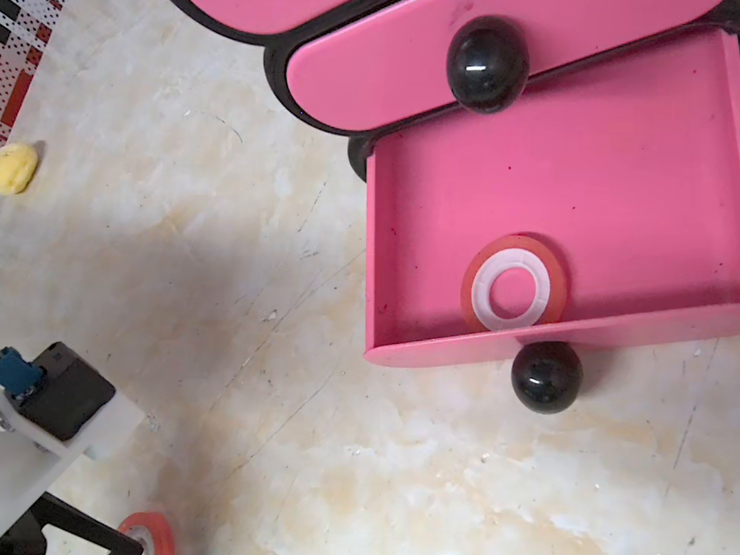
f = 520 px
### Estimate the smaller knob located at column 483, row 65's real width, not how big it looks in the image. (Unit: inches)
Roughly 1.2 inches.

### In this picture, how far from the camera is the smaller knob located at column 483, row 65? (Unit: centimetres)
Roughly 18.7 centimetres.

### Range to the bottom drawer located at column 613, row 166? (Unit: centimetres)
Roughly 25.7 centimetres.

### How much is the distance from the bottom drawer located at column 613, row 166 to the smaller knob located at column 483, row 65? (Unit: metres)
Roughly 0.099 metres.

